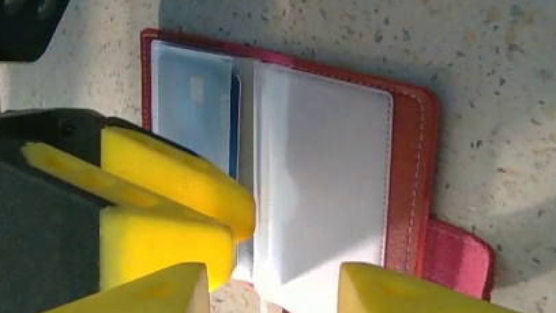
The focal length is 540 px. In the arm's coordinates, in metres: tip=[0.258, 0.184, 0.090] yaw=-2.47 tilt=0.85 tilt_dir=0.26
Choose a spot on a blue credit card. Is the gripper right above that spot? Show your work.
Blue credit card: pixel (195, 106)
Spot straight below the gripper: (484, 182)
Gap right in the picture ≈ -0.116 m
Gap up in the picture ≈ 0.009 m
Picture right, in the arm's axes = (cos(yaw), sin(yaw)) = (cos(-2.47), sin(-2.47)) = (-0.783, -0.622)
Picture up, in the arm's axes = (-sin(yaw), cos(yaw)) = (0.622, -0.783)
Move = gap right · picture right + gap up · picture up = -0.116 · (-0.783, -0.622) + 0.009 · (0.622, -0.783) = (0.096, 0.065) m
New position = tip + move = (0.258, 0.184) + (0.096, 0.065) = (0.354, 0.249) m
Length of the move = √(0.096² + 0.065²) = 0.116 m
Lined up (within 0.02 m)? 0.116 ≥ 0.02, so no
